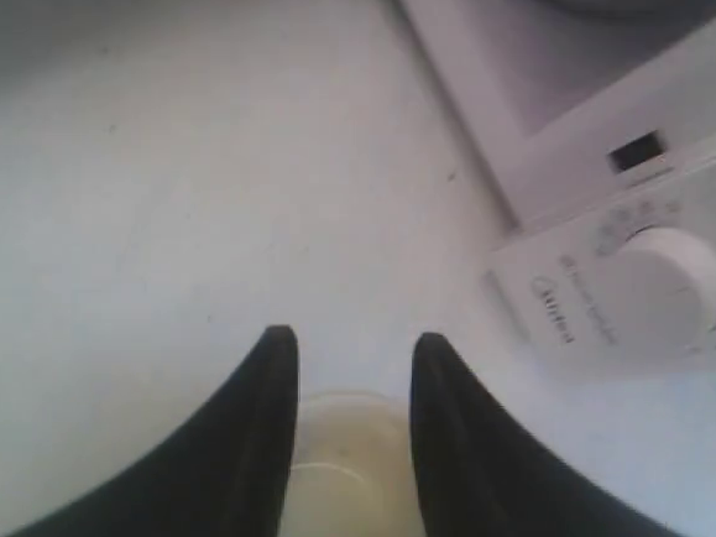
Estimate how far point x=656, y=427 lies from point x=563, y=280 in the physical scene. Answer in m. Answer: around 0.112 meters
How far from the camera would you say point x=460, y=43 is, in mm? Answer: around 289 millimeters
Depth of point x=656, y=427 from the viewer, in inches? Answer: around 12.8 inches
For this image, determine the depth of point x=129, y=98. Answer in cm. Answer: around 26.4 centimeters
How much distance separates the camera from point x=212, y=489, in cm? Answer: around 7.2 centimeters
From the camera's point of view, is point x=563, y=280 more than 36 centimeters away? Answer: no
